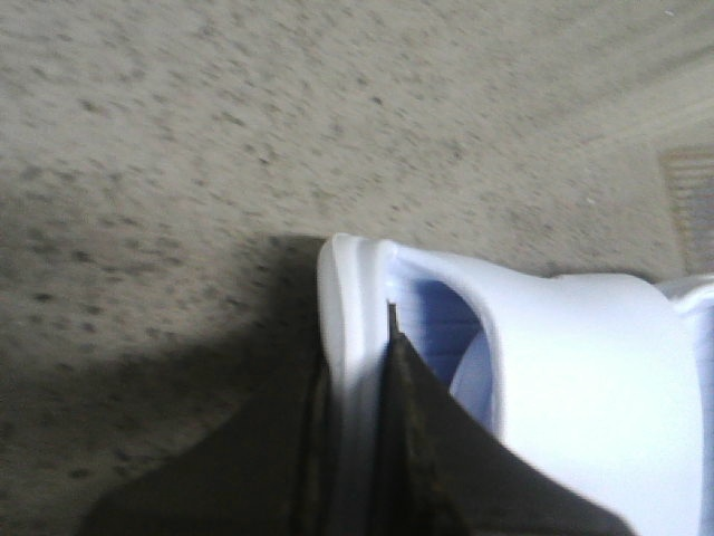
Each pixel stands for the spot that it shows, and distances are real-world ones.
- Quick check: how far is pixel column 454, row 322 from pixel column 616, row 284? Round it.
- 9 centimetres
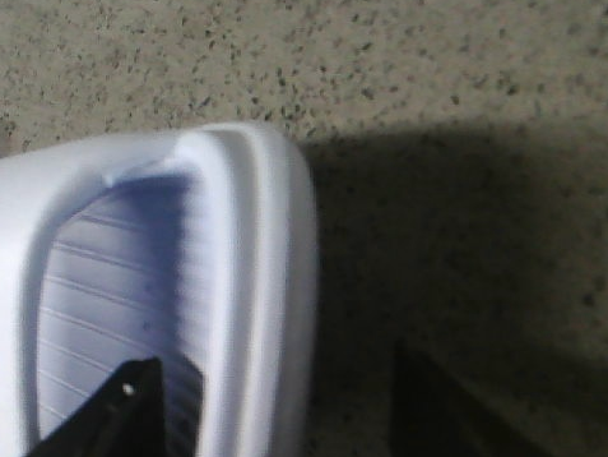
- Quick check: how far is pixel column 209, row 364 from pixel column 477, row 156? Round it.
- 8 centimetres
